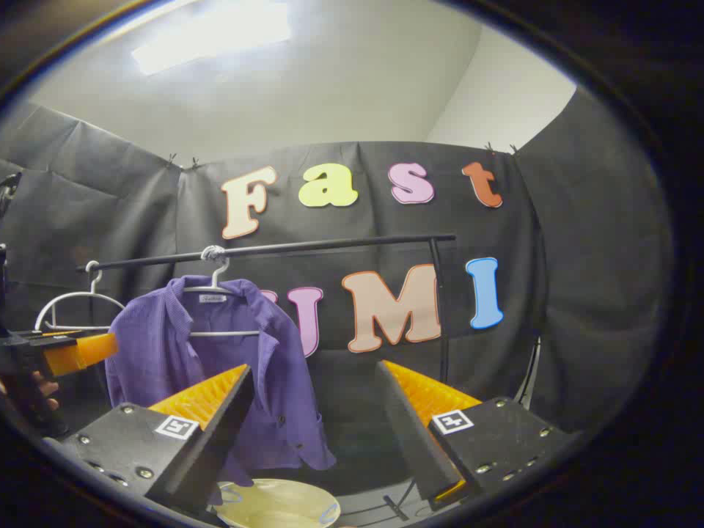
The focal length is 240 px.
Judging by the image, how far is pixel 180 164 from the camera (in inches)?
36.37

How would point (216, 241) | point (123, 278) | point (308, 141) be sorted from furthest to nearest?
point (308, 141), point (216, 241), point (123, 278)

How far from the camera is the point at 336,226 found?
861 mm

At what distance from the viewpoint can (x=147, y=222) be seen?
65.5 cm

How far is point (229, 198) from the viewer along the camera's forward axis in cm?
88.8

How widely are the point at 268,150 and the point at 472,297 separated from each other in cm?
116.8

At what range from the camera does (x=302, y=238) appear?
0.843 metres

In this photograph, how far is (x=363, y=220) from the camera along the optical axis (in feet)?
2.854

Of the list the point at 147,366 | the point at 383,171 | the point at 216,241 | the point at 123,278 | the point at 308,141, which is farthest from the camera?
the point at 308,141

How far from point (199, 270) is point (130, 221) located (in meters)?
0.380

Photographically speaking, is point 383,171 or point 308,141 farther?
point 308,141

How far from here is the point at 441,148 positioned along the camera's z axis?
101.2cm

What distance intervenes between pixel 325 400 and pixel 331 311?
0.369 m

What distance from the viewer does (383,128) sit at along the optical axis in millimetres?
2046

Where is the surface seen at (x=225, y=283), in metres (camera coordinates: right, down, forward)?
(-0.253, 0.044, 0.421)

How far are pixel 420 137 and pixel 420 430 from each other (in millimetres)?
2849

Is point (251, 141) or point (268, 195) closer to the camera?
point (268, 195)

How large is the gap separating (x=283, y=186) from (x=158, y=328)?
2.682 ft

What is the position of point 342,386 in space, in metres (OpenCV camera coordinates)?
(-0.015, 0.481, 0.711)

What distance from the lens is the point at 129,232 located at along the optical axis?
568 millimetres

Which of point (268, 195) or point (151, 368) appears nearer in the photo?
point (151, 368)

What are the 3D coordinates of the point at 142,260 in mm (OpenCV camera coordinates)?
(-462, -12, 369)

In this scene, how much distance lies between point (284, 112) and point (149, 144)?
4.125 ft
